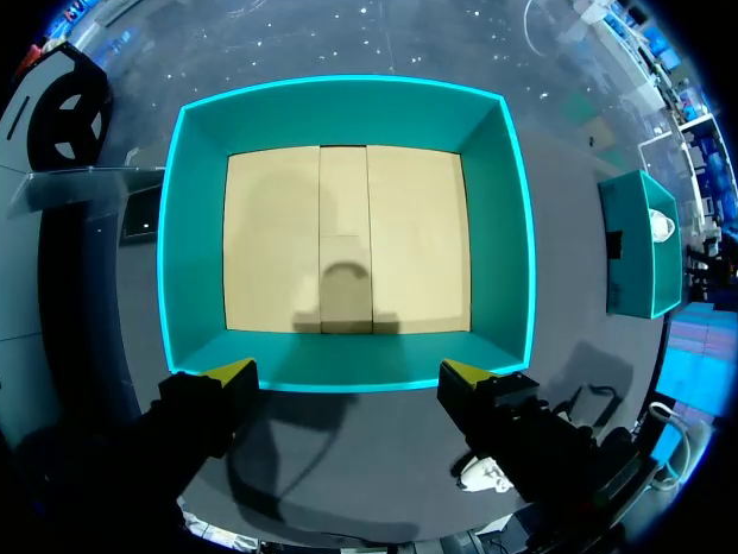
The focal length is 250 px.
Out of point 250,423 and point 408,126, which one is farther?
point 250,423

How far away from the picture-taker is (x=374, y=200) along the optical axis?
0.326 meters

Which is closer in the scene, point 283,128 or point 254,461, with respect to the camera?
point 283,128

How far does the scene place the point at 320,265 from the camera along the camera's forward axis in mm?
324

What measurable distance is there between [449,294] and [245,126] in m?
0.353

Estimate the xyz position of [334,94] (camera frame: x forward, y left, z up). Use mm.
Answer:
(214, 35, 194)

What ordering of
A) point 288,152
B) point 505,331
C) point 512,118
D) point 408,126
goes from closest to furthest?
1. point 505,331
2. point 408,126
3. point 288,152
4. point 512,118

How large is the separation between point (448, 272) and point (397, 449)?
0.989 feet

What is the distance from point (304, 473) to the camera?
339 mm

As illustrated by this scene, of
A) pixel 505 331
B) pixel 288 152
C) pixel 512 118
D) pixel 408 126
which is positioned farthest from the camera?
pixel 512 118

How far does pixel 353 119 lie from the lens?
0.859 ft

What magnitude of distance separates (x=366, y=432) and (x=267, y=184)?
399 mm

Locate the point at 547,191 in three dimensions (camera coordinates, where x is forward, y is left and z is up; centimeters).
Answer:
(35.3, -32.5, 15.2)

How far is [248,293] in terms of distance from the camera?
1.046ft

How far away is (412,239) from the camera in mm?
332

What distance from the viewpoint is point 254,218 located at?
12.45 inches

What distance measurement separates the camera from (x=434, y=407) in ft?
1.146

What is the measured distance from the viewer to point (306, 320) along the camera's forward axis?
324mm

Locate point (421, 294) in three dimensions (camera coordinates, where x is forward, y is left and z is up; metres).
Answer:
(0.334, -0.070, -0.023)

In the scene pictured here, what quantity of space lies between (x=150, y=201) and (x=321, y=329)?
0.382m

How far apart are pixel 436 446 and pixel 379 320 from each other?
25.9 cm

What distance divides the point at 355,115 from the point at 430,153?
0.425 ft
